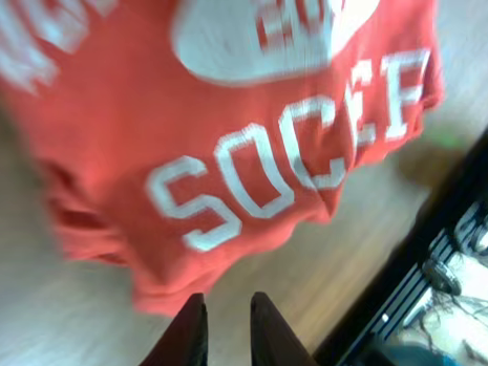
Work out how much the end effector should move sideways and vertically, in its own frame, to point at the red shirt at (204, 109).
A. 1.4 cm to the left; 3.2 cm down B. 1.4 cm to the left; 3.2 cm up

B.

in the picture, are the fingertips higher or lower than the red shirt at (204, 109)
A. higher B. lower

B.

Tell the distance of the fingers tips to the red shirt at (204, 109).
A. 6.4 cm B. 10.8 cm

B.

